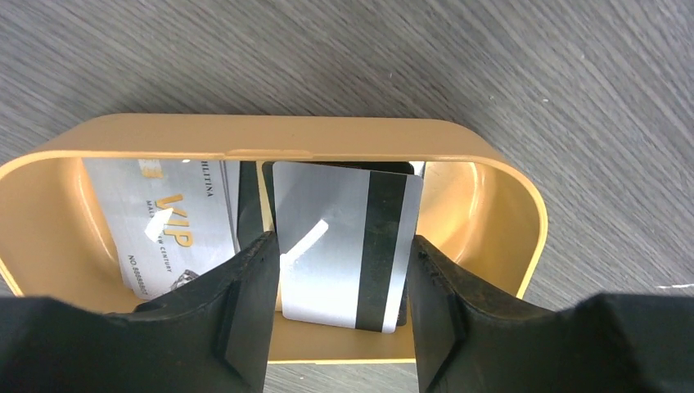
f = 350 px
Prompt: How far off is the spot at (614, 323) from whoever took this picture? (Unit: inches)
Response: That's 1.4 in.

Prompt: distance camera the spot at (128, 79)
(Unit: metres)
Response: 0.132 m, roughly.

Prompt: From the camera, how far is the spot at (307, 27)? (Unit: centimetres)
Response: Roughly 12.5 cm from the viewpoint.

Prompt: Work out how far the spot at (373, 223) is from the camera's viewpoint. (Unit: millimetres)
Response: The spot at (373, 223) sits about 137 mm away.

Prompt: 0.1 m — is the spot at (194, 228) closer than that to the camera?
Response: No

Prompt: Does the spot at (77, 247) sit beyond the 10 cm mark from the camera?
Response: Yes

